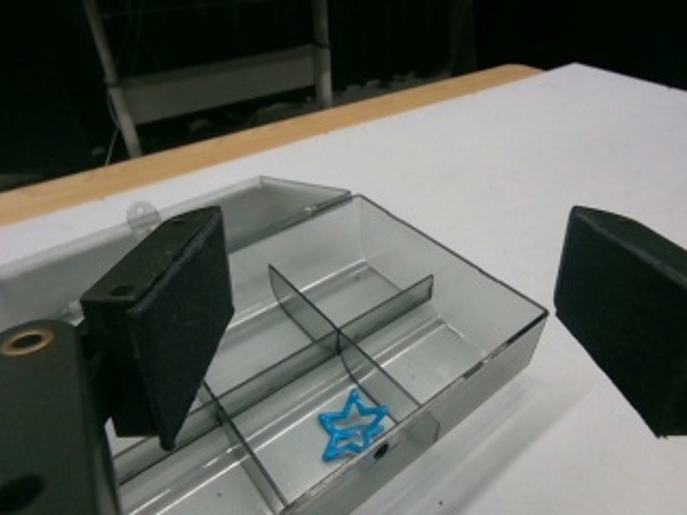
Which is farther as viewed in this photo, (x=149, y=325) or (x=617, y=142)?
(x=617, y=142)

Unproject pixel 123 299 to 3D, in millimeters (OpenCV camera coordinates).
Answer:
(-33, 6, 71)

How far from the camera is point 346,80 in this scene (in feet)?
8.09

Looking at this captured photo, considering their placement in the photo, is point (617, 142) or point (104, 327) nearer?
point (104, 327)

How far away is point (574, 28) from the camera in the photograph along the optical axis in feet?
3.46

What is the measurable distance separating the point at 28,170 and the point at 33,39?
0.43 m

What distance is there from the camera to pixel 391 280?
27.0cm

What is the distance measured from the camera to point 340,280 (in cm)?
27.6

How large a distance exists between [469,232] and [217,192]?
19.0 centimetres

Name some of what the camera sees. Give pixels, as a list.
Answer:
- clear box (464, 322)

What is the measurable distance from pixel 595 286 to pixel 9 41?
74.89 inches

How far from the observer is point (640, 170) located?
37.5 centimetres

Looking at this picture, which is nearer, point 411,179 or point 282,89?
point 411,179

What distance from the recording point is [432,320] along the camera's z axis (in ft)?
0.79

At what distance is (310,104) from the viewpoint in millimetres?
2085

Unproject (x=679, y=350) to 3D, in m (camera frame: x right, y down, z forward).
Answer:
(0.052, 0.015, 0.070)

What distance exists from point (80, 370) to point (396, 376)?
0.17 m

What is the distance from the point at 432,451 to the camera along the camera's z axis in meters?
0.19
